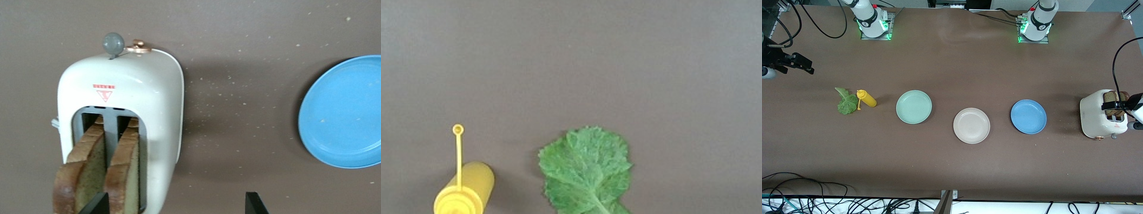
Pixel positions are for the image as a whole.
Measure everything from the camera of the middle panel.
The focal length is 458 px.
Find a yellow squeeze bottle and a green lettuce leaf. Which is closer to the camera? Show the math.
Yellow squeeze bottle: at (464, 197), depth ≈ 43.0 cm
Green lettuce leaf: at (587, 181), depth ≈ 55.8 cm
Compare the depths: 43.0 < 55.8
Closer to the camera: yellow squeeze bottle
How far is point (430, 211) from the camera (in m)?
0.585
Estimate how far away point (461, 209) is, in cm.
42.8
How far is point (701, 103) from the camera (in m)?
0.563
